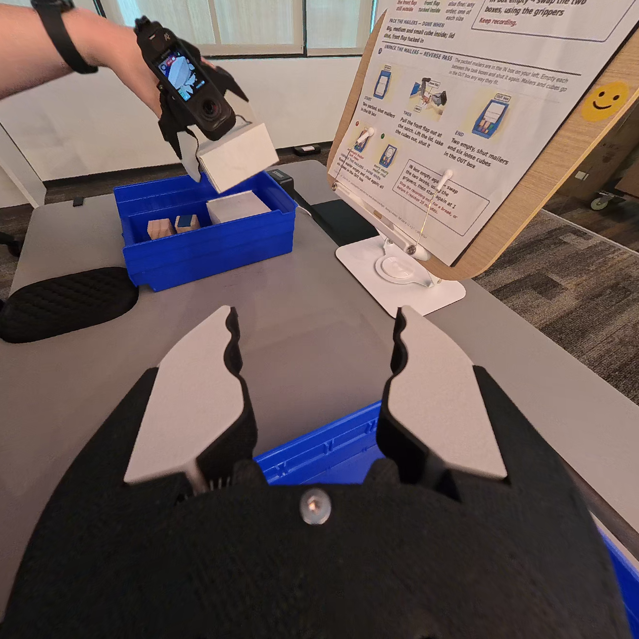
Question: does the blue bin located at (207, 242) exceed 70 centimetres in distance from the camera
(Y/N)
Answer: N

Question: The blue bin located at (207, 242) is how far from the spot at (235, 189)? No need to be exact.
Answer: 23 centimetres

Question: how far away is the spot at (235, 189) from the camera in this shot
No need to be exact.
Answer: 60 centimetres

